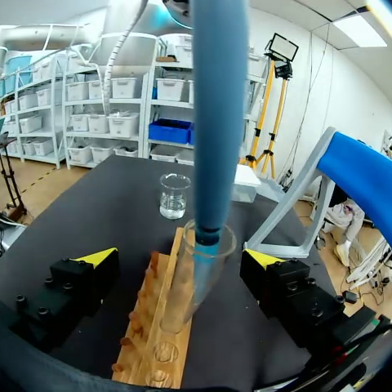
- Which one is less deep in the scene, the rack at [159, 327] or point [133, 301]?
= rack at [159, 327]
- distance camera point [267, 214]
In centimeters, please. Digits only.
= 45.3
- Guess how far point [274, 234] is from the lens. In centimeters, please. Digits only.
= 38.7
